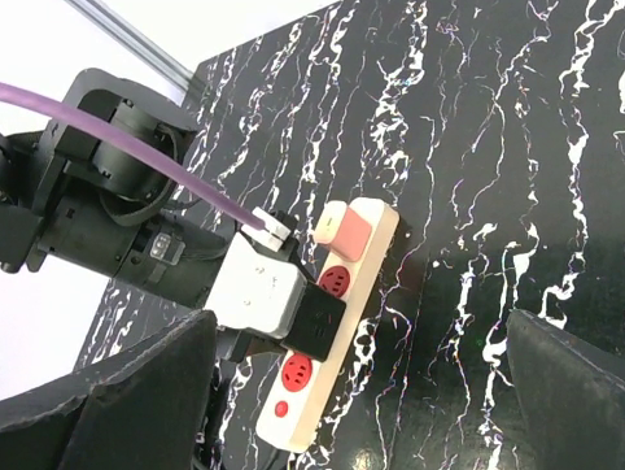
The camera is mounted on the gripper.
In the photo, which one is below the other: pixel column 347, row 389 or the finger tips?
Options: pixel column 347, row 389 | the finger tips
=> pixel column 347, row 389
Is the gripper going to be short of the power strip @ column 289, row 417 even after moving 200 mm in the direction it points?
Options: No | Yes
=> No
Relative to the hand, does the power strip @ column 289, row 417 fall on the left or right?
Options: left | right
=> left
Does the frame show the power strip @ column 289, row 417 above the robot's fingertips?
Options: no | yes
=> no
